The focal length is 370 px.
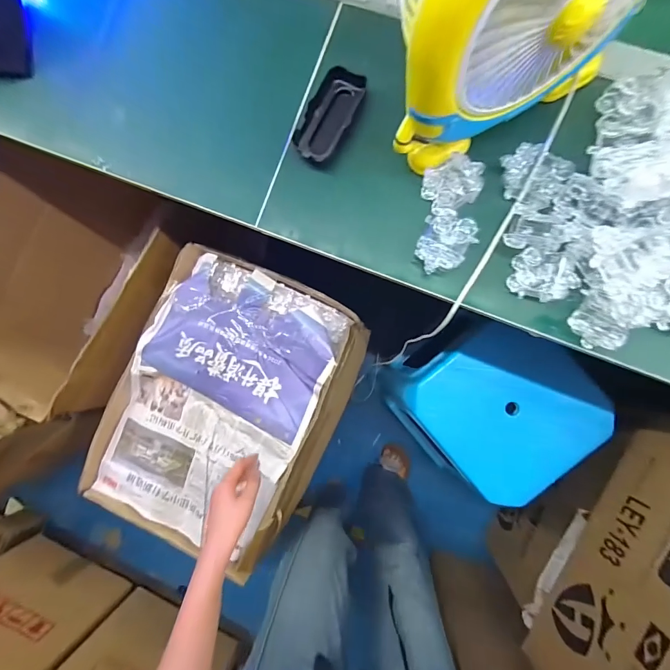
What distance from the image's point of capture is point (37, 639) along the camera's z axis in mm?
932

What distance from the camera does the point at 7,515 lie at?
1.32 m

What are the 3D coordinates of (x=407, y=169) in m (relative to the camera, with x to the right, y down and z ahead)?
(0.087, -0.198, 0.444)

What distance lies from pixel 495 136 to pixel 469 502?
122.0 cm

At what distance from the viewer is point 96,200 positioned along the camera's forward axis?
106.7 centimetres

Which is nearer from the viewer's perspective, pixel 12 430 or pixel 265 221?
pixel 265 221

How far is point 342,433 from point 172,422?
1.986 feet

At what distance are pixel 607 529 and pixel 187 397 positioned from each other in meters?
0.80

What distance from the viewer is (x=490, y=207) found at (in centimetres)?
43.8

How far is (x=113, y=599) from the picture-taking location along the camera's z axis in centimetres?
110.4

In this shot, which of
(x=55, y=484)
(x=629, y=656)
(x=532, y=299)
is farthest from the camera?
(x=55, y=484)

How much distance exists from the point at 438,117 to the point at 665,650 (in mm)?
722

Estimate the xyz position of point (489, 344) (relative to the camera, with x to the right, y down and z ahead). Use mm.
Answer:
(349, 21, 840)

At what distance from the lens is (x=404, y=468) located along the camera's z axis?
116.8cm

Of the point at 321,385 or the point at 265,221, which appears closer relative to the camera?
the point at 265,221

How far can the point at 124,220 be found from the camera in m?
1.17

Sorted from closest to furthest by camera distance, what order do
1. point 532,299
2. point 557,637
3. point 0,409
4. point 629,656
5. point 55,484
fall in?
1. point 532,299
2. point 629,656
3. point 557,637
4. point 0,409
5. point 55,484

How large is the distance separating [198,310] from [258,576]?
80.9 centimetres

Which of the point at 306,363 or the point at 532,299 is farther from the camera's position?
the point at 306,363

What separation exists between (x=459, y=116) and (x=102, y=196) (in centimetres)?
108.0

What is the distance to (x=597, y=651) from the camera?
570 millimetres

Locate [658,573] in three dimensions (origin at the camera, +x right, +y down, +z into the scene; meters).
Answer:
(0.479, 0.353, 0.551)

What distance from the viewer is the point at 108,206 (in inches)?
43.44
